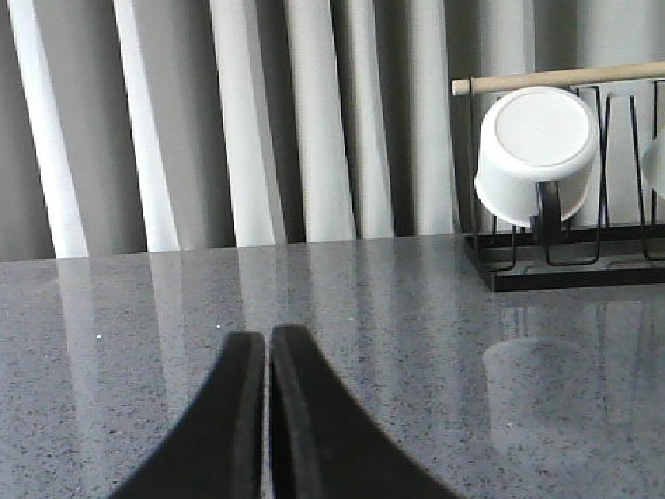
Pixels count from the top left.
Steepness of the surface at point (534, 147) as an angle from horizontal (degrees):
52 deg
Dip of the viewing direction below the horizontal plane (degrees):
16 deg
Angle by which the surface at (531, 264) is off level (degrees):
3 deg
